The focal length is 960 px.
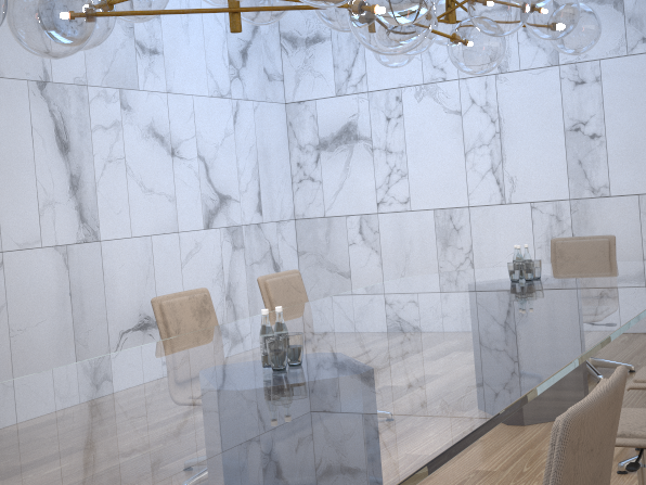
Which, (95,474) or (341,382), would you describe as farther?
(341,382)

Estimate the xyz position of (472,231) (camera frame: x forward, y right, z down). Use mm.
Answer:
(9378, 1460, -107)

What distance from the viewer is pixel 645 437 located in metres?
3.60

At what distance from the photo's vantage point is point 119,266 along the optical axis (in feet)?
26.1

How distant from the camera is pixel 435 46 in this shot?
9411 millimetres

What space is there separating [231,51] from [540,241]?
3534 mm

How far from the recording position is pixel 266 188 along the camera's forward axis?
990 cm

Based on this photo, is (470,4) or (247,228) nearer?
(470,4)

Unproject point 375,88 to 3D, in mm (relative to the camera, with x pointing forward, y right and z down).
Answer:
(9765, 538, -1573)

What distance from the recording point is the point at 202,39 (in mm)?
9073

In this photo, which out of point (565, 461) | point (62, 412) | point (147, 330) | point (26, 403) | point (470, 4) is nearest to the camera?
point (565, 461)

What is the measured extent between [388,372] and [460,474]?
1839 millimetres

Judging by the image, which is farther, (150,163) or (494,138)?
(494,138)

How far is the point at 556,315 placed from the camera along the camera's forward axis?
14.0 ft

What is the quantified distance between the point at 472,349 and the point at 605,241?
13.0 ft

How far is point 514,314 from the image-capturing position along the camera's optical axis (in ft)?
14.5

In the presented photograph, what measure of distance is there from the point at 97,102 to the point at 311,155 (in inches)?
116

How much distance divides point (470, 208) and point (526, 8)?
519 centimetres

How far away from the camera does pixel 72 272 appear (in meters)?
7.48

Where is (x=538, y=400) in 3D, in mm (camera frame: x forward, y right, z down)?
(5728, 1282, 942)

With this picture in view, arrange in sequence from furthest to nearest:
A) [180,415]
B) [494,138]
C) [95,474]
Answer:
1. [494,138]
2. [180,415]
3. [95,474]

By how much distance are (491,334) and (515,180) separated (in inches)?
215

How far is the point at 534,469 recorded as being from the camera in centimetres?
483
